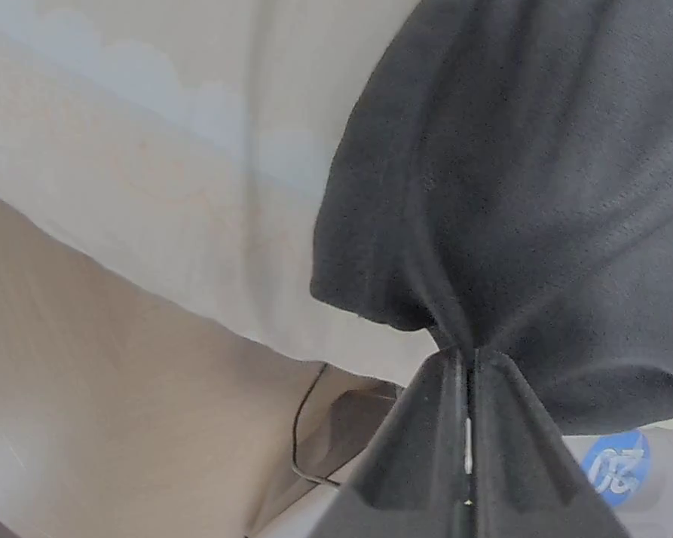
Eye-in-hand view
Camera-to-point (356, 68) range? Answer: roughly 9.1 centimetres
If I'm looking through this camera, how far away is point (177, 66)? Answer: roughly 9.3 centimetres
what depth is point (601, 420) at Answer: roughly 12.9 centimetres
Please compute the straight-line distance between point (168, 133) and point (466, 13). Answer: roughly 8.6 centimetres
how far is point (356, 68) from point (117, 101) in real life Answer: roughly 6.5 centimetres
